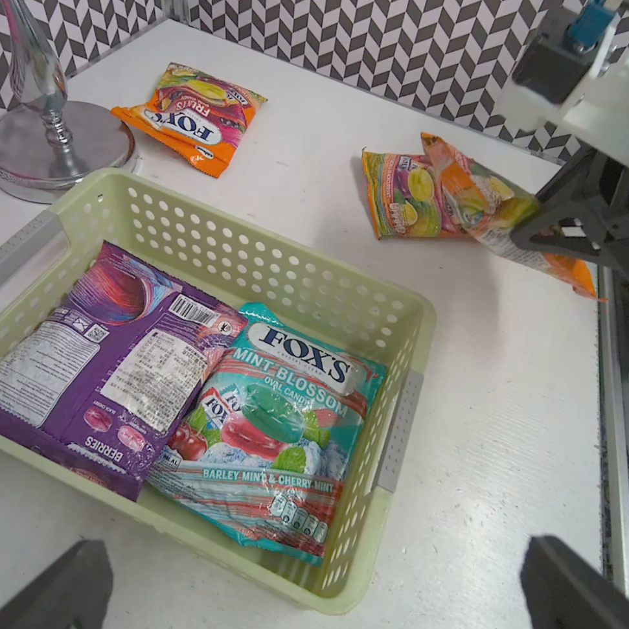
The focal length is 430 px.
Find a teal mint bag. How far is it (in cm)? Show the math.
Location: (252, 464)
Opposite edges: (228, 533), (324, 343)
Span in the image = sqrt((324 - 228)^2 + (533 - 343)^2) = 213 px
Real span ≈ 15.4 cm
Distance = focal length * real span / span in the image = 430 * 15.4 / 213 = 31.1 cm
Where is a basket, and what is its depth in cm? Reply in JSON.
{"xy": [208, 248], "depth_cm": 38.5}
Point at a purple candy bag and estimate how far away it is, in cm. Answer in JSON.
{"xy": [92, 391], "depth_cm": 29.5}
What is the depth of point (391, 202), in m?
0.496
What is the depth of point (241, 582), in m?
0.277
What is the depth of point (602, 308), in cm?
45.9
